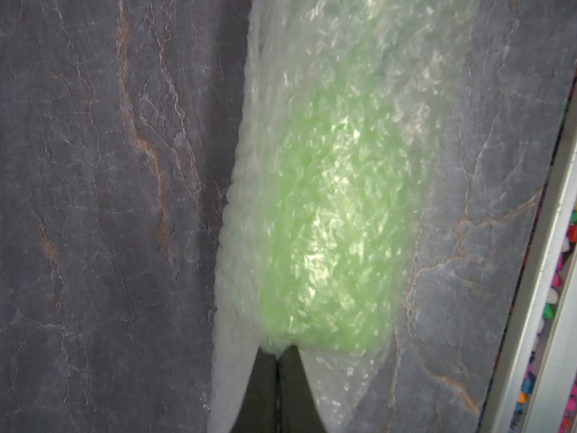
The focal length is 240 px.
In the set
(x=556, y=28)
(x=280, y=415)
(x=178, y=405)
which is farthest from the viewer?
(x=178, y=405)

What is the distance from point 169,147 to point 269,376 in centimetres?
15.7

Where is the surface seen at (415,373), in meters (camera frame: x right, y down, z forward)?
(0.088, 0.103, 0.178)

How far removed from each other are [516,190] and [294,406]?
18.5cm

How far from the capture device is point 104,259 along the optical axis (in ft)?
0.59

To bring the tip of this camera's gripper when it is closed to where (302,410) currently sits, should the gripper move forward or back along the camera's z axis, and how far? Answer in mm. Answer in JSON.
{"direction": "back", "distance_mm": 34}

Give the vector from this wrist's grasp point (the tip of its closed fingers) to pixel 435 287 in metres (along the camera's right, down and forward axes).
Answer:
(0.105, -0.005, 0.076)

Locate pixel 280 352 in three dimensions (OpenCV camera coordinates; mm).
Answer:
(-3, 43, 82)

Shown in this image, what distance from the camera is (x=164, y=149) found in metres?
0.17

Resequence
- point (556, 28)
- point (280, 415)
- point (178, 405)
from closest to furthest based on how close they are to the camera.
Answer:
point (280, 415)
point (556, 28)
point (178, 405)

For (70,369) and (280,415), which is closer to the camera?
(280,415)

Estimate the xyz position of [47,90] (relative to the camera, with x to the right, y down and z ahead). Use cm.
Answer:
(-18.3, -9.0, 17.1)

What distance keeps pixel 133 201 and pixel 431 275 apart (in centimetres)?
21.8

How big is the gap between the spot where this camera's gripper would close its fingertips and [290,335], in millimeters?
9

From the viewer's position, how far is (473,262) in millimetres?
169

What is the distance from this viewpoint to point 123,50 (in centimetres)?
16.6

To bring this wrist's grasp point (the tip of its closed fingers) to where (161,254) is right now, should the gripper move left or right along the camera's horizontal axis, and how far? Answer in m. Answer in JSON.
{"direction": "left", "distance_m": 0.090}

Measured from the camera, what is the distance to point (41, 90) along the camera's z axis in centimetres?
17.1

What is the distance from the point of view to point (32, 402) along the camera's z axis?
196 mm

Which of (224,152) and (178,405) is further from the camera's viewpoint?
(178,405)

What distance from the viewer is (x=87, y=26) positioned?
6.51 inches

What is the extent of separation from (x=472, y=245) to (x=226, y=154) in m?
0.17

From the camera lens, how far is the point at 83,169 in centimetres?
17.5

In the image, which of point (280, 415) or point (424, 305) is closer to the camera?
point (280, 415)

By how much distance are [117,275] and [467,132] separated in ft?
0.87

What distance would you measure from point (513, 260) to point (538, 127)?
0.259 ft

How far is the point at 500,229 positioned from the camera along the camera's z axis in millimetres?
166
